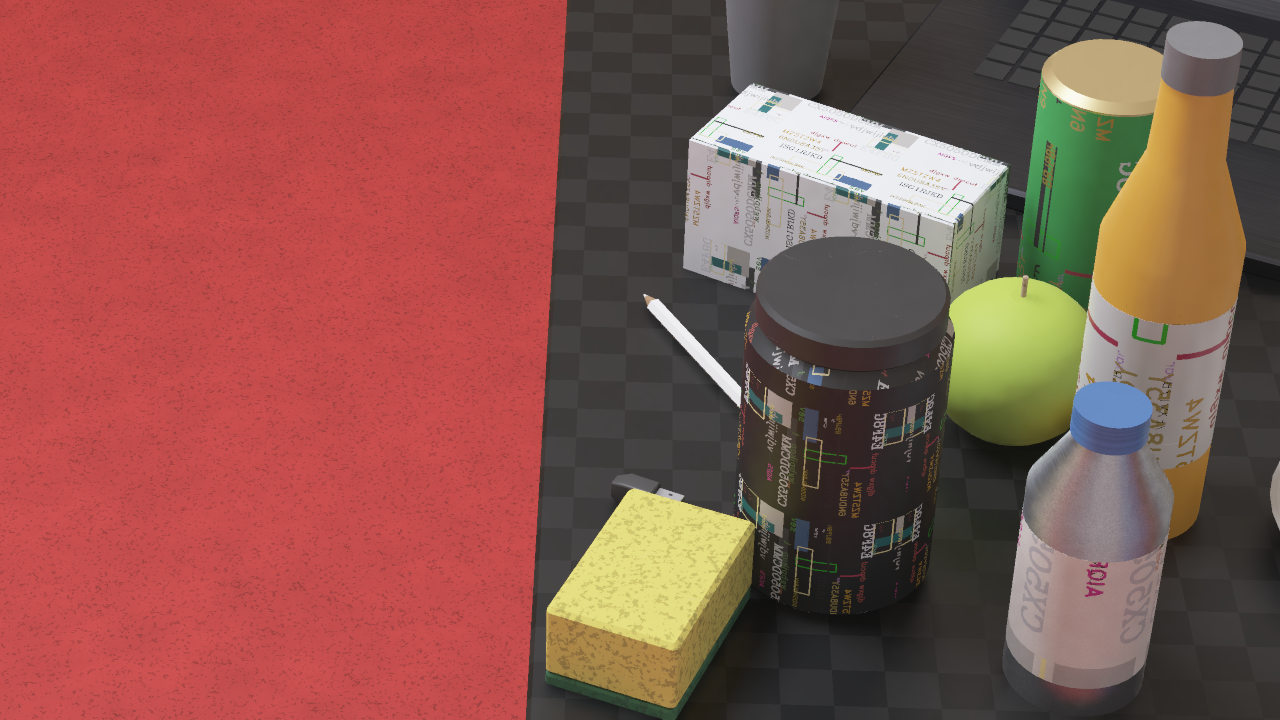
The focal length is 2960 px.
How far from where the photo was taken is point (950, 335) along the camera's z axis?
1.19 metres

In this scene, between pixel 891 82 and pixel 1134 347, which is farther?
pixel 891 82

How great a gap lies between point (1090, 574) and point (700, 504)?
0.684ft

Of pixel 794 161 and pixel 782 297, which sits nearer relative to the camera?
pixel 782 297

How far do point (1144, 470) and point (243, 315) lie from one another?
1.88 m

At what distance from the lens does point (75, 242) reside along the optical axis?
301.5 cm

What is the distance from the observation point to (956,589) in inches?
49.12

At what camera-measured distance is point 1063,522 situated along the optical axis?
1.14m

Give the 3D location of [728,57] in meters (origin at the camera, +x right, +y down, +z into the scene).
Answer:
(0.048, -0.164, 1.604)

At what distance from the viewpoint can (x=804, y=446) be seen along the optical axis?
3.863ft

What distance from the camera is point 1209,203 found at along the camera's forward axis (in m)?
1.19

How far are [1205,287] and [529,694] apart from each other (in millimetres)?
319

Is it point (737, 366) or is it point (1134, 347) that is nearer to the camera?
point (1134, 347)

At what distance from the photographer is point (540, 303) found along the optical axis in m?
2.95

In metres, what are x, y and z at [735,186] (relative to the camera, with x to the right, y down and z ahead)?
(0.045, -0.082, 1.394)

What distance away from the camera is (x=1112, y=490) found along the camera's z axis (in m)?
1.13

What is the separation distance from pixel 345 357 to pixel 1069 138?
1.59 metres
